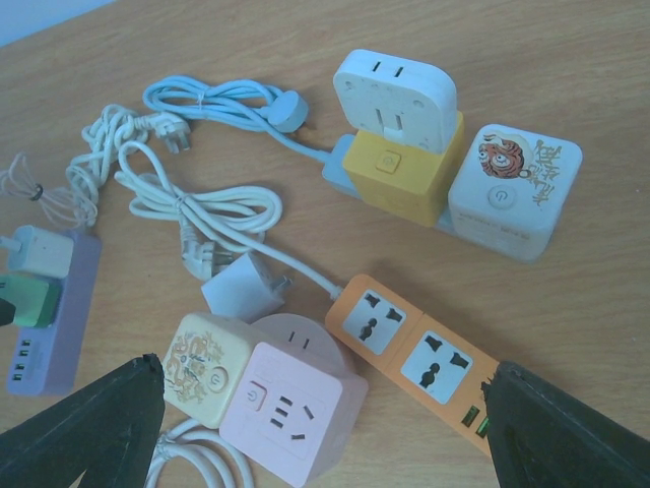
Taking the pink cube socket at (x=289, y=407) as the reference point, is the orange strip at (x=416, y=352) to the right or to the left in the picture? right
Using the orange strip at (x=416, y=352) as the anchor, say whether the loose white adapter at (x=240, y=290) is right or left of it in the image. left
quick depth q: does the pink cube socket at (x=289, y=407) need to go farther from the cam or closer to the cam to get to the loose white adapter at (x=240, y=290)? farther
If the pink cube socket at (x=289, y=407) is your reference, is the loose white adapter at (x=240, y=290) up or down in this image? up
